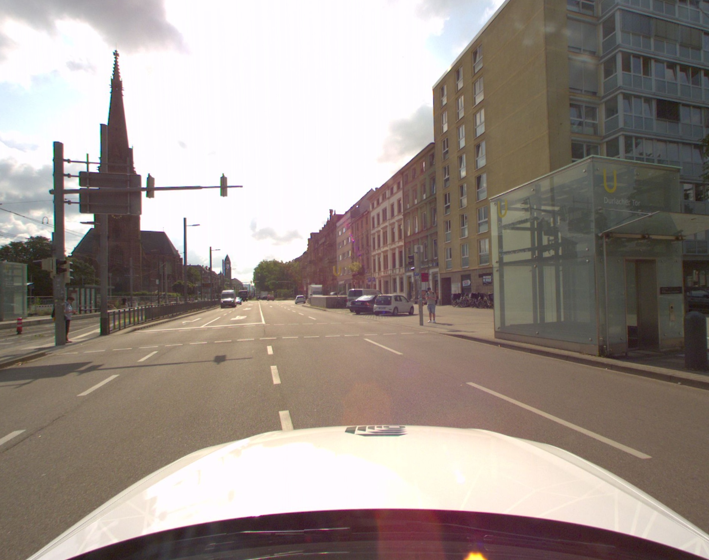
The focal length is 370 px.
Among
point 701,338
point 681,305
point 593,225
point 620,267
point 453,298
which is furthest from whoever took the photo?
point 453,298

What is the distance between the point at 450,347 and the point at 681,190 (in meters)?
29.0

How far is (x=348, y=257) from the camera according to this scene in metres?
77.7

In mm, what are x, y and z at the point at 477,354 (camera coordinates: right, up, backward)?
(2935, -1748, -8603)

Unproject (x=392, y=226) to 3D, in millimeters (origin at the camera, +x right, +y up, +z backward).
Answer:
(5484, 7398, -51638)

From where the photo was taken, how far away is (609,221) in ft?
27.8

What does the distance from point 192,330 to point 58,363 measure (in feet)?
23.9

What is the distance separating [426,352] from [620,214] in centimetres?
575

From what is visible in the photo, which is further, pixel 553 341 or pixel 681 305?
pixel 681 305

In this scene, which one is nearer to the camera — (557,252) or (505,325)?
(557,252)

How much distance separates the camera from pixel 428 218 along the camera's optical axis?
40.9 m

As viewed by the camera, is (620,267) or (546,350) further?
(620,267)

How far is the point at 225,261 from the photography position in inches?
2976

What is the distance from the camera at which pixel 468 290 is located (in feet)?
109

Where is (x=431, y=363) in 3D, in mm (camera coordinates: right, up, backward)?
(1644, -1737, -7637)

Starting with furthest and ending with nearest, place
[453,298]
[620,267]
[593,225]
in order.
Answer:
[453,298] > [620,267] > [593,225]

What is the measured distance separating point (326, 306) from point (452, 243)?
1487cm

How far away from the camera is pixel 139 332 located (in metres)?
17.2

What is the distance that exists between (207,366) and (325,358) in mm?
2514

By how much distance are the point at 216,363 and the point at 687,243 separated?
104ft

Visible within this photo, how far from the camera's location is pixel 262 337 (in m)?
12.6

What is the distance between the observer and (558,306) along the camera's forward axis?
876cm

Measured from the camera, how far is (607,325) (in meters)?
9.48
